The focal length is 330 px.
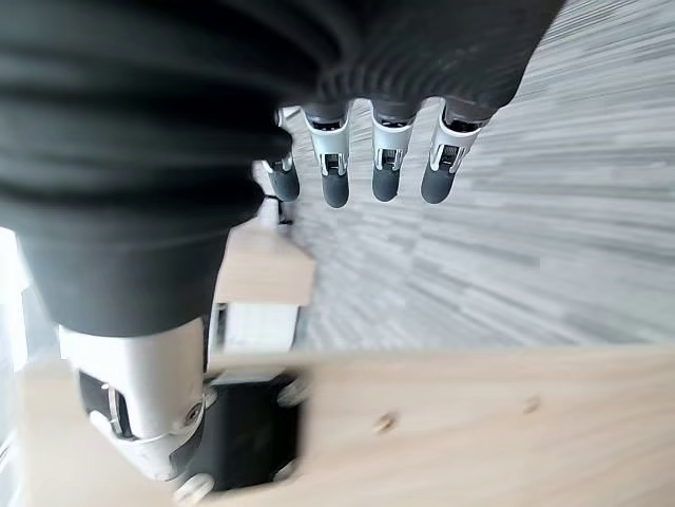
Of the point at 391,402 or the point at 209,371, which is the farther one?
the point at 391,402

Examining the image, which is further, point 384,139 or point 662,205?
point 662,205

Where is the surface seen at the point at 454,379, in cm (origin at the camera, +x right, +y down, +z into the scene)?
(7.4, 6.1, 18.4)

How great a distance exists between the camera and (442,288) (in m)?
1.124

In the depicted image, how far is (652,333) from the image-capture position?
24.52 inches

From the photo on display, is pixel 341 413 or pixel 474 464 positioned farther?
pixel 474 464

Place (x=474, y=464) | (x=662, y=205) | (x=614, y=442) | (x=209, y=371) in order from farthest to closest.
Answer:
(x=662, y=205) > (x=614, y=442) > (x=474, y=464) > (x=209, y=371)

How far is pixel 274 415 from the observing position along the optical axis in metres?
0.141

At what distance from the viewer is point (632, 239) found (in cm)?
66.0

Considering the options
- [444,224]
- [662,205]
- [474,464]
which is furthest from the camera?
[444,224]

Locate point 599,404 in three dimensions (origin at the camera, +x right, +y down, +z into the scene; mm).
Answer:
(195, 94, 230)

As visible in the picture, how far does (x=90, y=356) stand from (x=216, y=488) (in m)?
0.088

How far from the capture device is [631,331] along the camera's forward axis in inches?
25.75

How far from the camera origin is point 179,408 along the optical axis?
3.37 inches

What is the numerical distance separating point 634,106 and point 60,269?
0.979 m

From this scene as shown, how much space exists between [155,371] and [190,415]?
0.068 feet

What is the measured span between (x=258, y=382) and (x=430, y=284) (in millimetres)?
1125

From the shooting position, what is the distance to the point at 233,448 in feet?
0.433

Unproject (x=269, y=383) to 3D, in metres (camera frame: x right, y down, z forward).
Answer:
(-0.022, 0.048, 0.140)

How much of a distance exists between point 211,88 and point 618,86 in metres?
0.989

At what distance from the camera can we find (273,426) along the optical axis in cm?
14.1

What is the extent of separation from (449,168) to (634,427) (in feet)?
0.848

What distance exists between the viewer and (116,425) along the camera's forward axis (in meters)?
0.081
